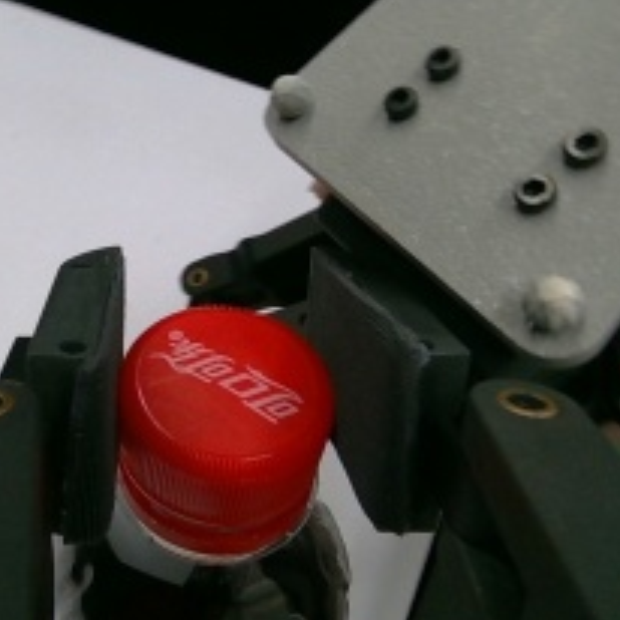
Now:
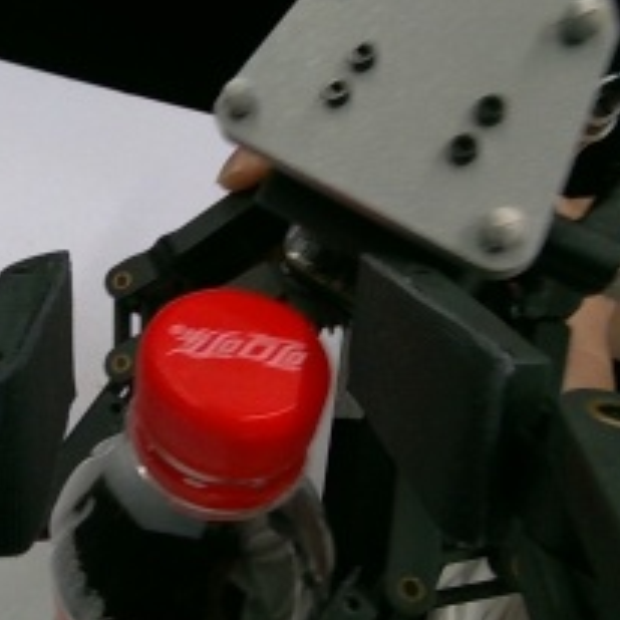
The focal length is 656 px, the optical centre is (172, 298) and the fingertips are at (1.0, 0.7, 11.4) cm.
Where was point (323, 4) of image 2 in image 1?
out of view
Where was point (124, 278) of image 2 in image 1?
[200, 275]
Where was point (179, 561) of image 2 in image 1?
[168, 607]
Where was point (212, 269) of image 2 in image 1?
[301, 289]
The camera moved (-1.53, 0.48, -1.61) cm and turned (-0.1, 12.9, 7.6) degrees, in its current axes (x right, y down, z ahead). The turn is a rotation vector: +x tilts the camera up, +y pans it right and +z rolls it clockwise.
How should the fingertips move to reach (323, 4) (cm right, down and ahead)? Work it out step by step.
Match in image 1: out of view, so can't triangulate
Depth by eye ≈ 12.5 cm
Right of the camera = (x − centre x) × depth / focal length = (323 − 172) × 12.5 / 656 = 2.9 cm
Down from the camera = (y − centre y) × depth / focal length = (4 − 298) × 12.5 / 656 = -5.6 cm
From the fingertips = (right, down, depth) − fingertips = (2.9, -5.6, 12.5) − (1.0, 0.7, 11.4) = (1.9, -6.3, 1.1) cm
Would closing now pinch that exact spot? no
